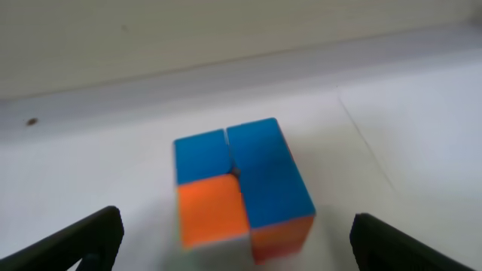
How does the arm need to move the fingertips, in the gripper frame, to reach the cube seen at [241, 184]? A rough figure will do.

right by 0.00 m; up by 0.01 m; forward by 0.01 m

